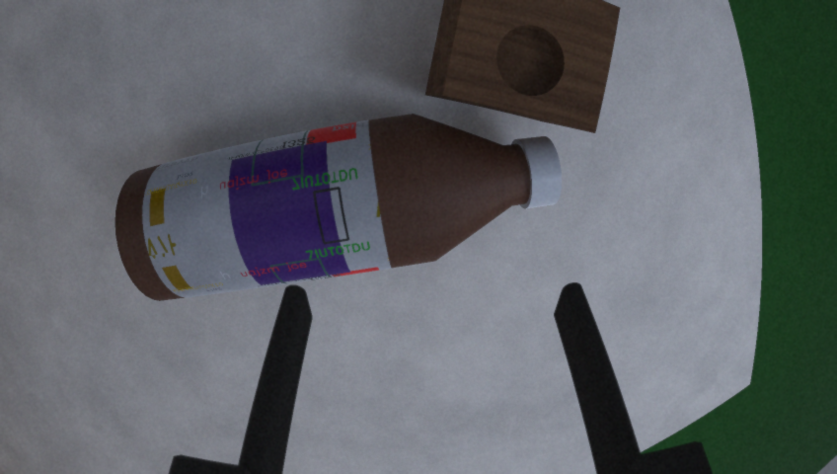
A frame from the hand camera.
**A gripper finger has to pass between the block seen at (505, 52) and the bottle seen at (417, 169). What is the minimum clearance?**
6 mm

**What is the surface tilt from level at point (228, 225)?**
10°

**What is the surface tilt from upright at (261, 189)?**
59°

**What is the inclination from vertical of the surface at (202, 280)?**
59°

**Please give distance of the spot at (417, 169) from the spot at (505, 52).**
56 mm

